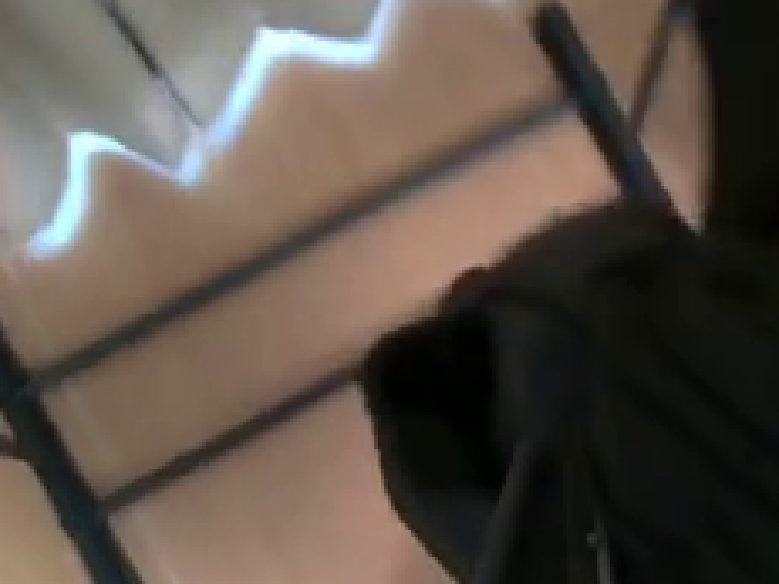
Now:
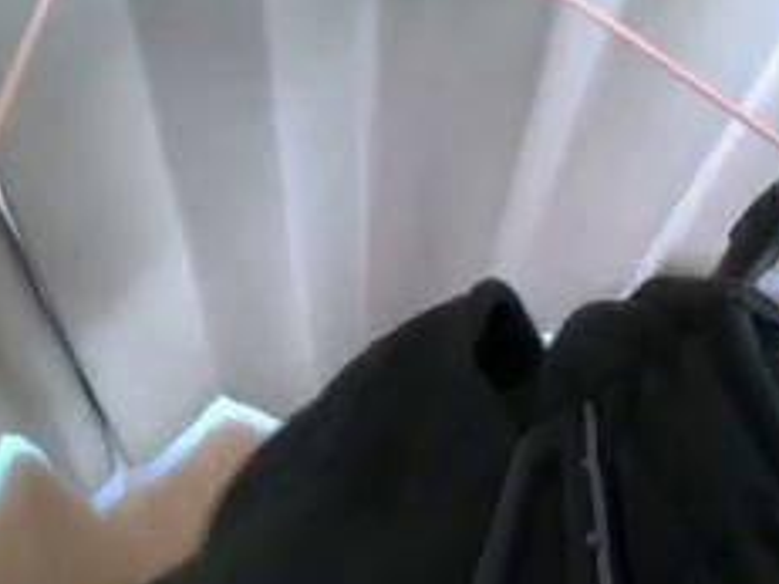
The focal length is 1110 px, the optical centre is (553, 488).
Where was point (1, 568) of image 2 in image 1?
[113, 262]
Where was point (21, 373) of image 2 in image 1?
[63, 32]
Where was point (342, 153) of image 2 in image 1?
out of view
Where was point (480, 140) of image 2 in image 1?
out of view
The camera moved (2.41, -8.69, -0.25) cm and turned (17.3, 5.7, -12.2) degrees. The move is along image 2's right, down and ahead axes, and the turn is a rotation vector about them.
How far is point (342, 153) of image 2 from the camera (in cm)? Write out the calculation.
Same point in image 1: out of view, so can't triangulate
Depth by eye: about 94.5 cm
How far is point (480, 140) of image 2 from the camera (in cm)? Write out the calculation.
Same point in image 1: out of view, so can't triangulate
Depth by eye: about 95.4 cm
